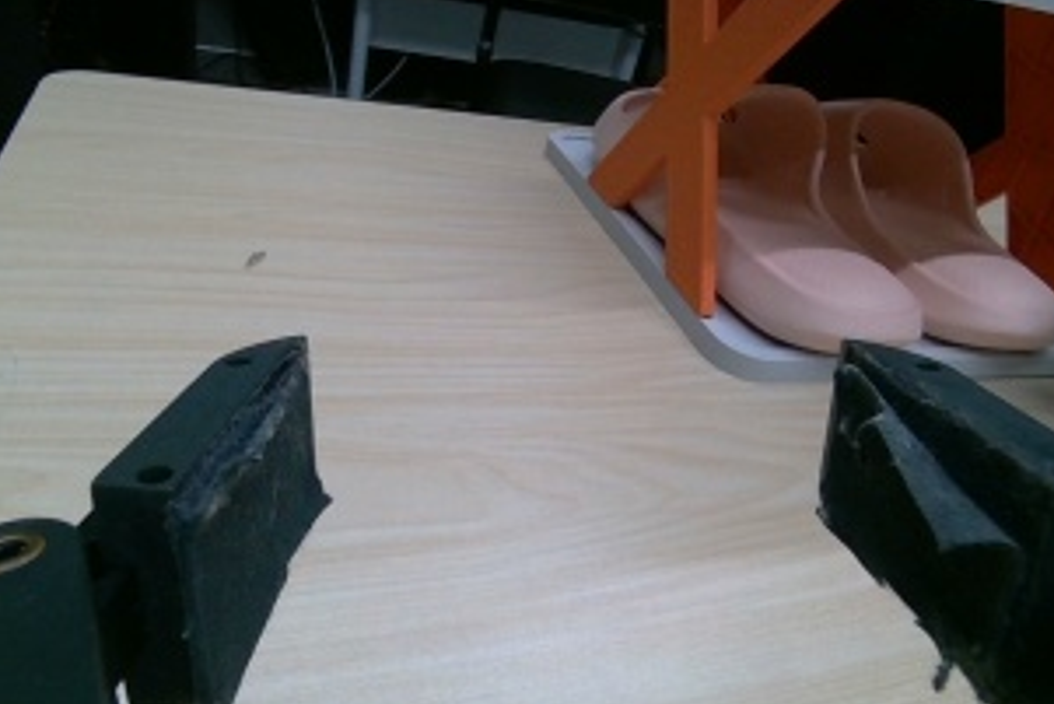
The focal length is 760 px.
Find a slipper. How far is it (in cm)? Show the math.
Position in the image: (898, 169)
Edge pixels: (847, 103), (1003, 348)
Size in the image = √((1003 - 847)² + (348 - 103)²) = 290 px
Real size ≈ 15.3 cm
Distance from the camera = focal length · real size / size in the image = 760 · 15.3 / 290 = 40.1 cm
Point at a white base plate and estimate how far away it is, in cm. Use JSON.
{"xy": [747, 355], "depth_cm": 32.7}
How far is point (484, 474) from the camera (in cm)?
25.1
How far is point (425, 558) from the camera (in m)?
0.218
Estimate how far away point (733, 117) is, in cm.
42.5
